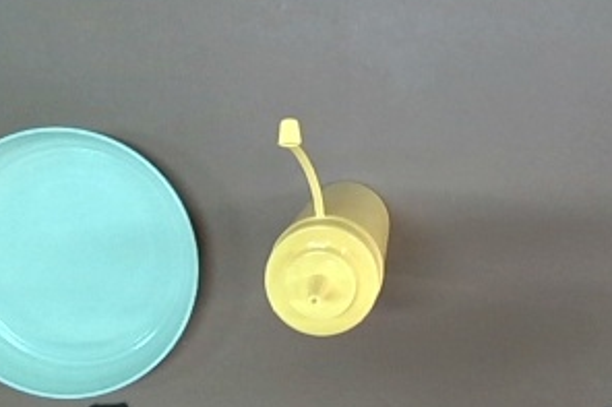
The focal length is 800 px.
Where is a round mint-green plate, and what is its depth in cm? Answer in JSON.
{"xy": [60, 242], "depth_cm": 58.7}
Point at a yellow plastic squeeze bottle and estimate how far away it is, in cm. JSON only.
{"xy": [327, 263], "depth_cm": 41.6}
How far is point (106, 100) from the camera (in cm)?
58.6
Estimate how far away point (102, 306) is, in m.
0.591
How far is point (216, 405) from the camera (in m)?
0.603
